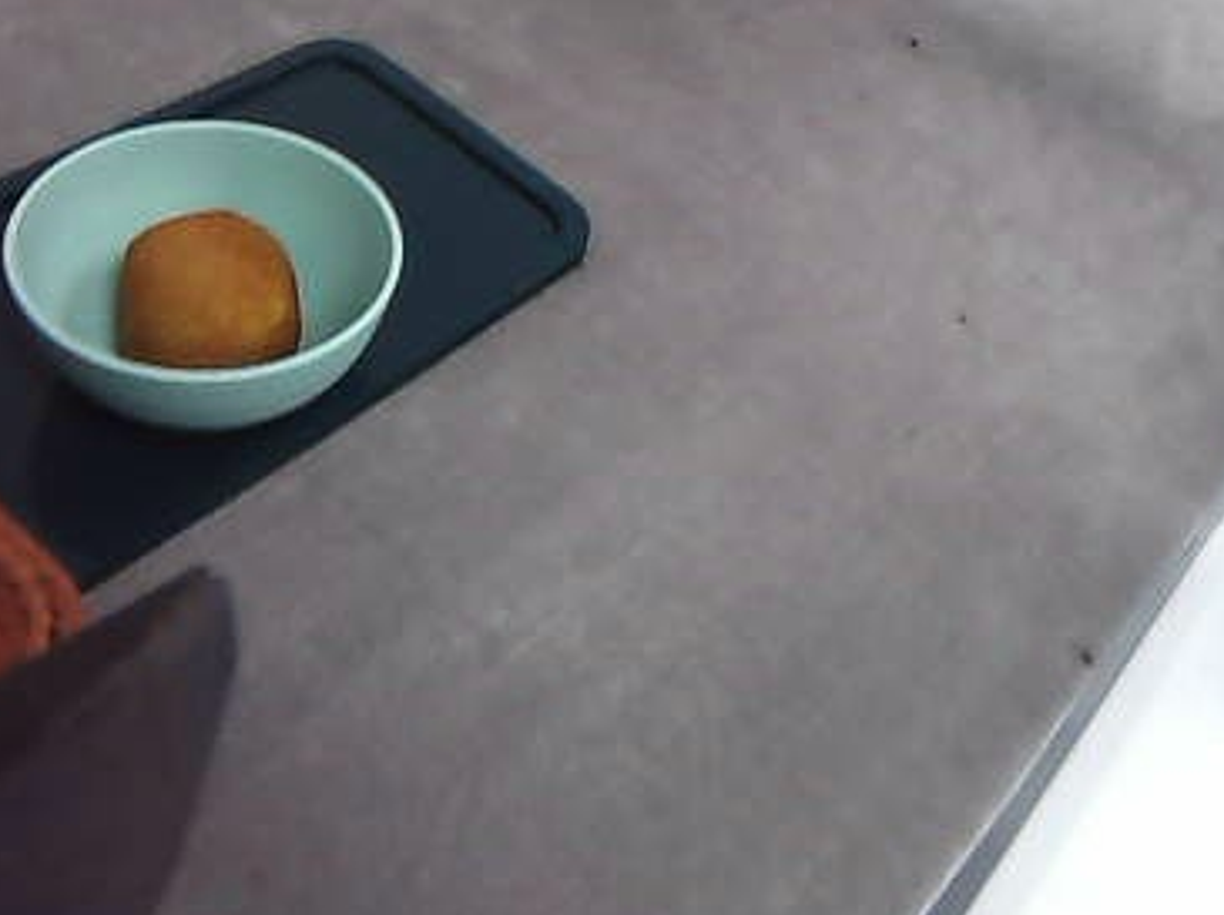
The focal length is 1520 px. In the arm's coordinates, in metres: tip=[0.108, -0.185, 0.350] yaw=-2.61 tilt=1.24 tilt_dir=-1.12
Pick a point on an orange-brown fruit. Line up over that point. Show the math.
Orange-brown fruit: at (209, 289)
Spot straight below the gripper: below the image
Offset right in the image ≈ -0.138 m
Offset up in the image ≈ 0.297 m
Image right, in the arm's axes = (cos(yaw), sin(yaw)) = (cos(-2.61), sin(-2.61)) = (-0.862, -0.507)
Image up, in the arm's axes = (-sin(yaw), cos(yaw)) = (0.507, -0.862)
Move = offset right * image right + offset up * image up = -0.138 * (-0.862, -0.507) + 0.297 * (0.507, -0.862) = (0.270, -0.186) m
Target = tip + move = (0.108, -0.185) + (0.270, -0.186) = (0.378, -0.371) m
Distance to move = sqrt(0.270^2 + (-0.186)^2) = 0.328 m
Lined up to begin with (within 0.02 m)? 0.328 >= 0.02, so no
